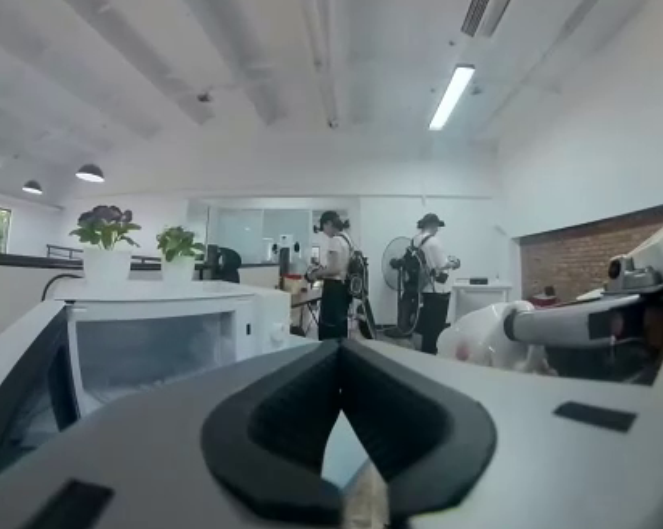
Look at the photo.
(1) what is distance of the microwave at <163, 338> to the camera
(in m) Round it. Digits only.
Solution: 0.5
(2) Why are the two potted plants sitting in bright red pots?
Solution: The pots are actually white, not red.
(3) What's the depth of the surface at <546, 243> in this frame in m? Round it. Digits only.
Solution: 2.8
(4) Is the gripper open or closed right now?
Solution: The gripper looks closed, with its dark fingers meeting at the tips.
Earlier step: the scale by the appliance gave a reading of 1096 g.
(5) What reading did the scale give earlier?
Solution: 1096 g
(6) By what amount is the surface at <329, 161> deeper than the surface at <395, 52> in m? Round it. Digits only.
Solution: 1.7
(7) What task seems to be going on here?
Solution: The robot seems to be doing a task around an open microwave, though exactly which one isn't clear.
